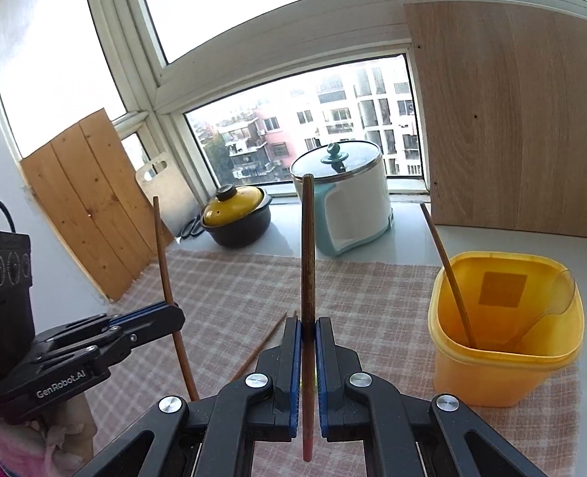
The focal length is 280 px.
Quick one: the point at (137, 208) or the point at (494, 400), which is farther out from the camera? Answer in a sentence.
The more distant is the point at (137, 208).

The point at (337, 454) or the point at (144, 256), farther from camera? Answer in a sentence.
The point at (144, 256) is the farther one.

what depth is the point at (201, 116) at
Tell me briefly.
Approximately 0.738 m.

